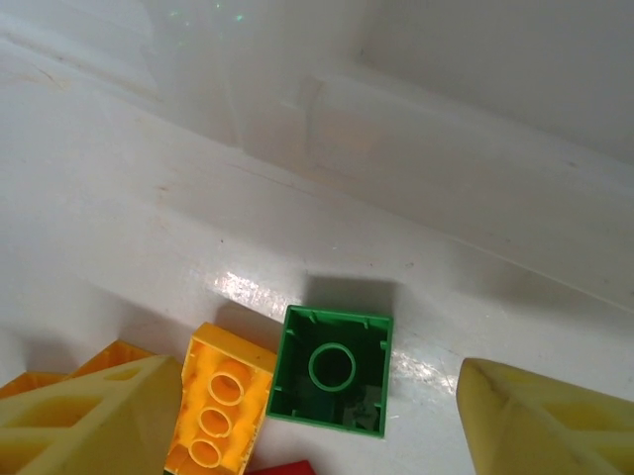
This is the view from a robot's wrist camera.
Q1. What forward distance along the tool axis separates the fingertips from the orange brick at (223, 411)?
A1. 2.1 centimeters

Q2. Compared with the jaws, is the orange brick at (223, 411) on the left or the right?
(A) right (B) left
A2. B

